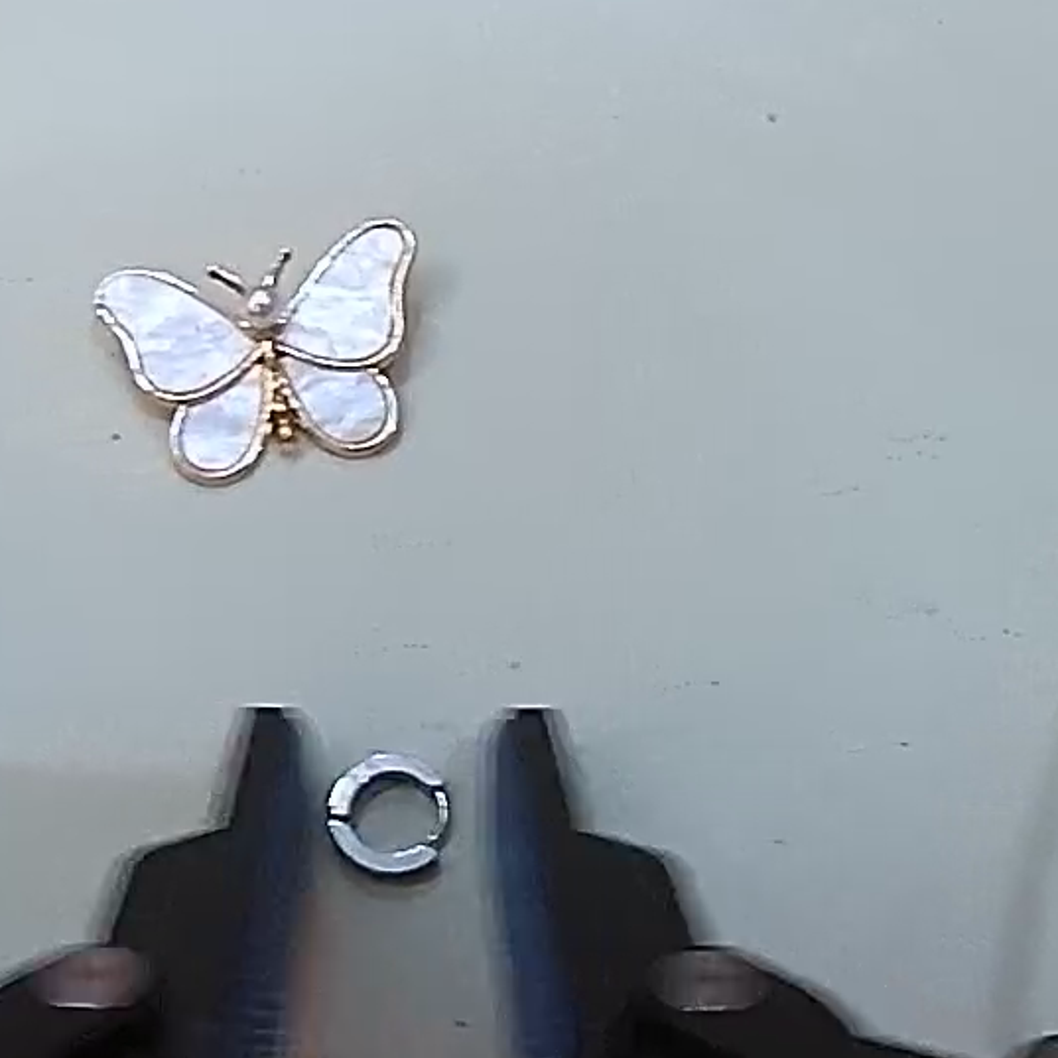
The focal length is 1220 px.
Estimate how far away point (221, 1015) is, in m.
0.07
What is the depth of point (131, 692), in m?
0.13
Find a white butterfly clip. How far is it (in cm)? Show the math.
Location: (264, 375)
Edge pixels: (137, 384), (404, 331)
Size in pixels = √((404 − 137)² + (384 − 331)²) = 272 px
True size ≈ 3.3 cm
Distance from the camera = focal length × true size ÷ size in pixels = 1220 × 3.3 ÷ 272 = 14.8 cm
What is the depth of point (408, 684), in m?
0.13
